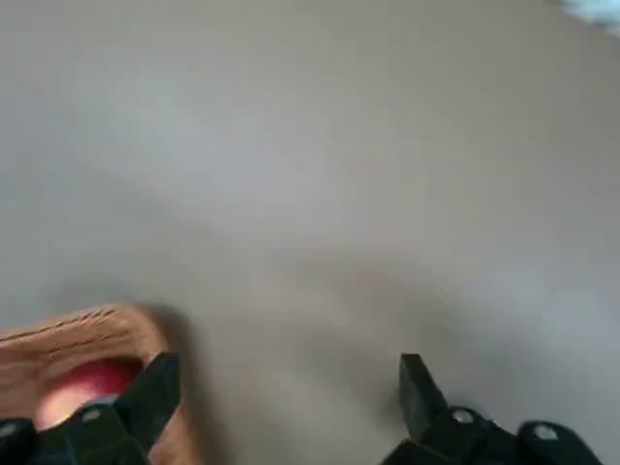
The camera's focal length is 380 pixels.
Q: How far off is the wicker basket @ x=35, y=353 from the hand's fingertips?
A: It's 14.4 inches.
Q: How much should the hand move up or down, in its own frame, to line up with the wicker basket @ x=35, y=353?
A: The gripper should go 3.8 inches down.
